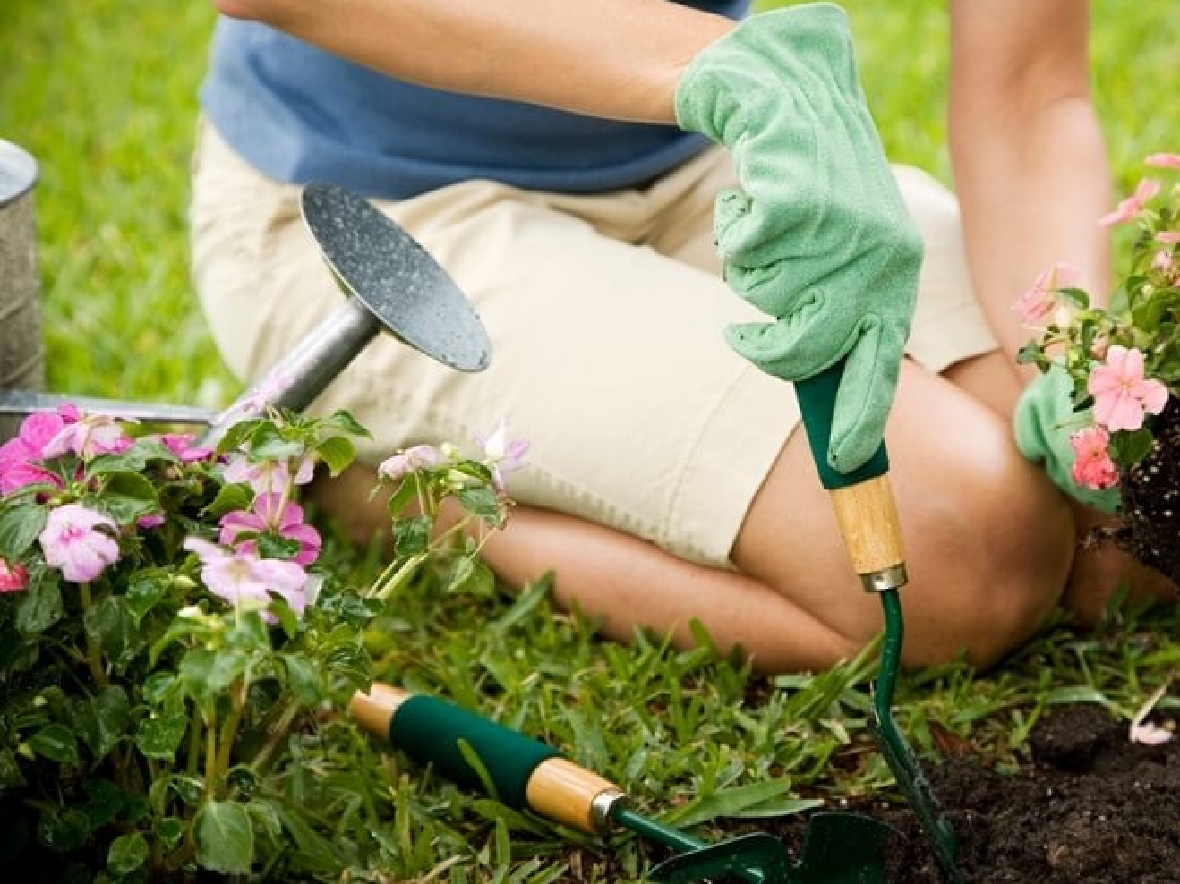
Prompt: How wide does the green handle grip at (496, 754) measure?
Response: Around 0.03 meters

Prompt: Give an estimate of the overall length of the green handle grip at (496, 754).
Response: Around 0.13 meters

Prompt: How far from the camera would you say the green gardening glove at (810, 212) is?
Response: Around 1.13 meters

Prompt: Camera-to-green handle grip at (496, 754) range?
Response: Around 1.22 meters

